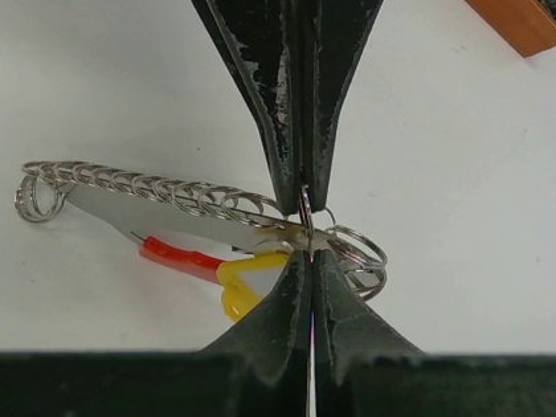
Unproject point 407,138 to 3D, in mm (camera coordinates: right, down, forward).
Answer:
(101, -55, 396)

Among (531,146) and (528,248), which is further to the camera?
(531,146)

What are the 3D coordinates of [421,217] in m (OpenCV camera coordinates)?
(0.111, 0.007, 0.390)

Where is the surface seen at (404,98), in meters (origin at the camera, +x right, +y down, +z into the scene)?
(0.100, -0.087, 0.401)

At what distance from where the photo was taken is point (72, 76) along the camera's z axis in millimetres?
261

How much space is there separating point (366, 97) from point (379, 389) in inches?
14.24

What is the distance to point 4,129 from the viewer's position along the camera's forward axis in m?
0.240

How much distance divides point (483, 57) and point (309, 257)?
1.392 ft

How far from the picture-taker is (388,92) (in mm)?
392

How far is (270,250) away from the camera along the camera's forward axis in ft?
0.540

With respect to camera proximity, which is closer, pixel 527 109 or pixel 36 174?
pixel 36 174

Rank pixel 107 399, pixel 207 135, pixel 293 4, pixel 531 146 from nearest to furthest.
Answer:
pixel 107 399 < pixel 293 4 < pixel 207 135 < pixel 531 146

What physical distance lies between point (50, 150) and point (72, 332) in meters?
0.085

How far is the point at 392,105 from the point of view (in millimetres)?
393

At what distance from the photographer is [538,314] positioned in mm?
460

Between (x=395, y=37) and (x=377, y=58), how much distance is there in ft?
0.109

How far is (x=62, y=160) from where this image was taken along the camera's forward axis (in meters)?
0.252

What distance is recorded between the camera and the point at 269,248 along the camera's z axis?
6.50 inches

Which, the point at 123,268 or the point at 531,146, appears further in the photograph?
the point at 531,146

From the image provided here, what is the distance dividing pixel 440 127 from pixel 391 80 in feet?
0.206

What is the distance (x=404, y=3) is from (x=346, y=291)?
0.379m

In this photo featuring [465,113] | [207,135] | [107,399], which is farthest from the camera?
[465,113]

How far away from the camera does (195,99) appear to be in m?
0.297
